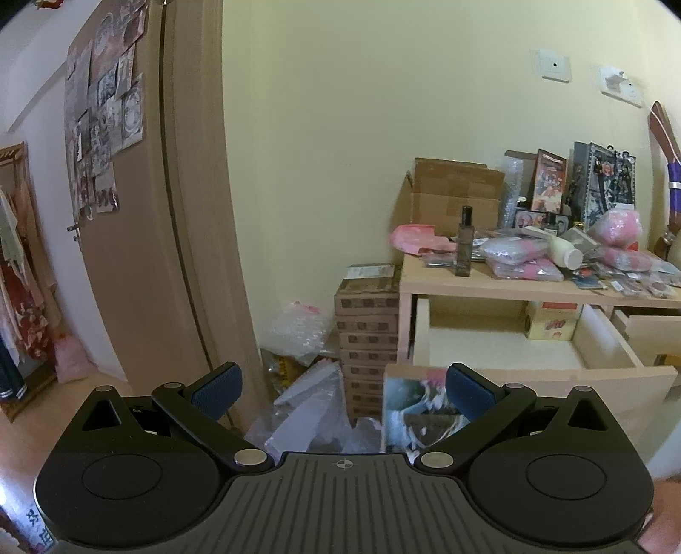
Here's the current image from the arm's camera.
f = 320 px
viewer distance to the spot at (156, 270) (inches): 28.3
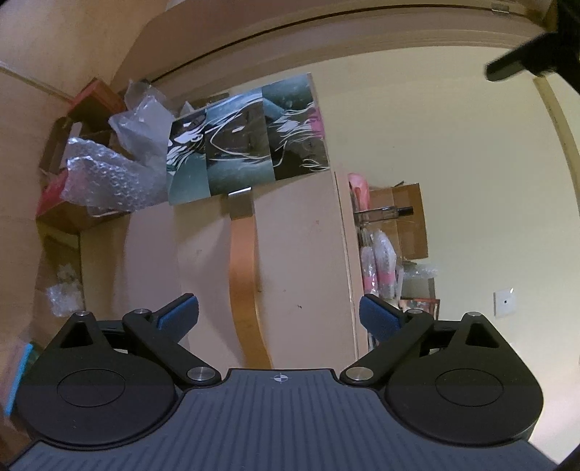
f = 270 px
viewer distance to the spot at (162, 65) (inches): 29.2
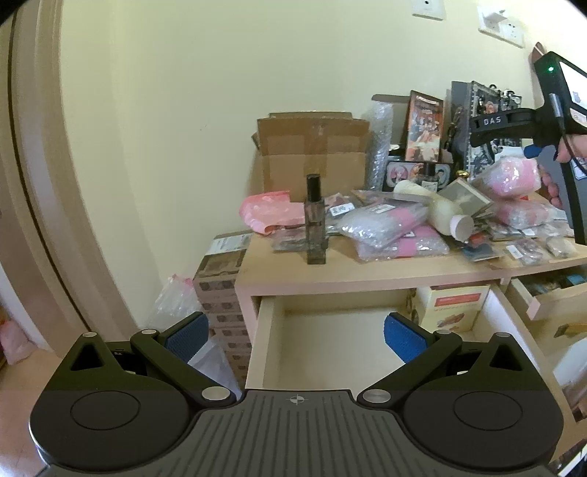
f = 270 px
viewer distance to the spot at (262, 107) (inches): 22.1
